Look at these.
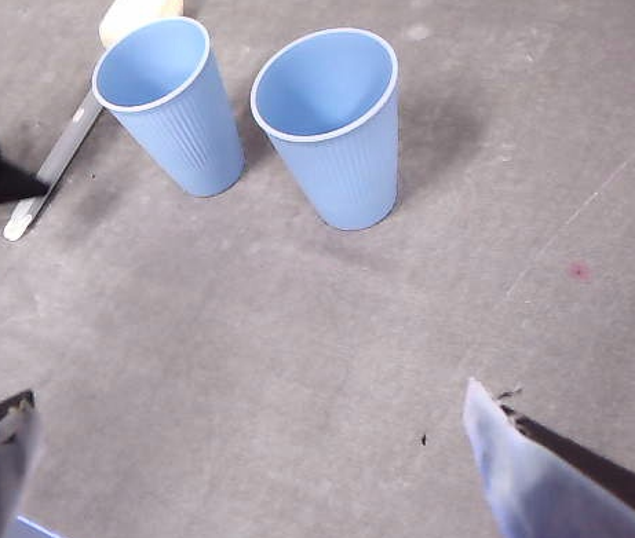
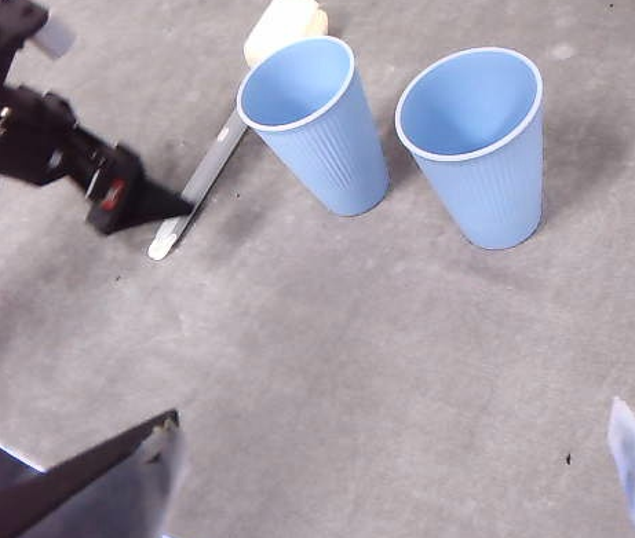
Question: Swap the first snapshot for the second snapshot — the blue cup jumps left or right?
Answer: right

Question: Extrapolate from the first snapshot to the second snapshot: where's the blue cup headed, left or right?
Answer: right

